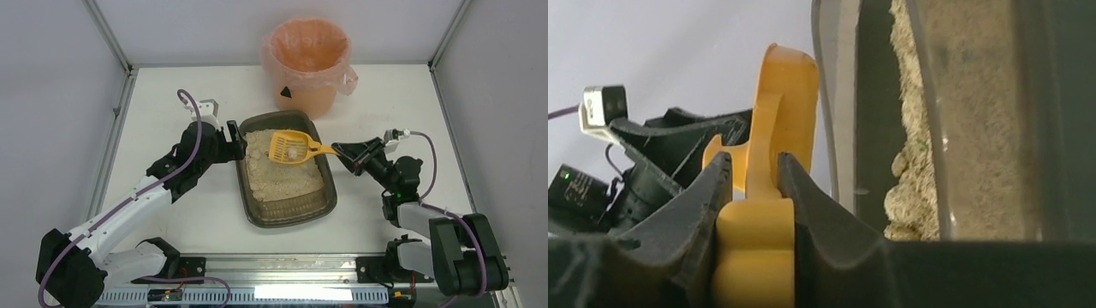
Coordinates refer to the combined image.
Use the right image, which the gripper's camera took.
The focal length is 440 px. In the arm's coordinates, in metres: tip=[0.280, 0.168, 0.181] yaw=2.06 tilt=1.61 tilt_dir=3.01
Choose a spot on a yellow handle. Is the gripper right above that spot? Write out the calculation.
Yellow handle: at (779, 105)
Going straight down, the gripper lands at: (1059, 178)
Error right in the image ≈ 0.005 m, ignoring height (the point only appears left of the landing spot because of the viewpoint)
Error up in the image ≈ 0.058 m
Image right, in the arm's axes = (cos(yaw), sin(yaw)) = (cos(2.06), sin(2.06)) = (-0.470, 0.883)
Image up, in the arm's axes = (-sin(yaw), cos(yaw)) = (-0.883, -0.470)
Move = error right × image right + error up × image up = 0.005 × (-0.470, 0.883) + 0.058 × (-0.883, -0.470) = (-0.054, -0.023) m
Target = tip + move = (0.280, 0.168) + (-0.054, -0.023) = (0.226, 0.145) m
Length of the move = √((-0.054)² + (-0.023)²) = 0.059 m
Lined up (within 0.02 m)? 0.059 ≥ 0.02, so no
